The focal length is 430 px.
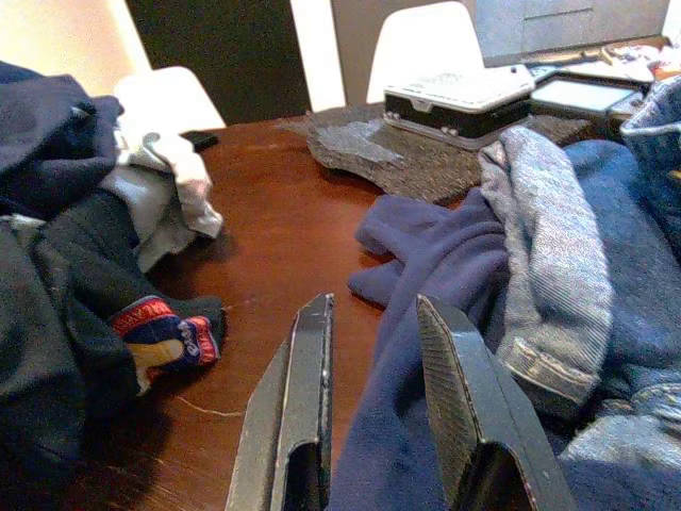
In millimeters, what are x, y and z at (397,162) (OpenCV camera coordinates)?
(54, -82, 408)

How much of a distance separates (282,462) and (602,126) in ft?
1.51

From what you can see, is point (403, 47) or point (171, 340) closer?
point (171, 340)

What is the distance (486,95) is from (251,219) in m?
0.24

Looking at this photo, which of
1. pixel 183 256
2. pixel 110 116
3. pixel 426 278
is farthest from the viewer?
pixel 183 256

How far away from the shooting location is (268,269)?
325mm

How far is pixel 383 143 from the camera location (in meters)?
0.45

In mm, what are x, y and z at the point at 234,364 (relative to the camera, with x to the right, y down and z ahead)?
(-61, 67, 252)

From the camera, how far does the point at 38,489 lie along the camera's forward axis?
17.2 cm

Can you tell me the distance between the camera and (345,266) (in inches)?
12.28

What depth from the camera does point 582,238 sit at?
0.16 metres

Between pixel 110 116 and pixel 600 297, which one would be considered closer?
pixel 600 297

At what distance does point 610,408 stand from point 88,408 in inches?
8.23

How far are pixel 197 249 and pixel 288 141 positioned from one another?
0.810 feet

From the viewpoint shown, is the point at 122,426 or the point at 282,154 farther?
the point at 282,154

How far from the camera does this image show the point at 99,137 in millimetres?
269

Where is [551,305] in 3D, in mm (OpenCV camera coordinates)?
(71, 18, 144)

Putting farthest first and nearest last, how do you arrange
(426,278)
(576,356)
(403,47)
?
(403,47), (426,278), (576,356)

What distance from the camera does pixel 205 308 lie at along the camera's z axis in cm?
27.4

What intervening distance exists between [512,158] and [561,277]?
0.09m

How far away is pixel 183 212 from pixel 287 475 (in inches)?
12.11

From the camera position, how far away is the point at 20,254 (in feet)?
0.60

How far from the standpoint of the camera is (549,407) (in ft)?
0.47
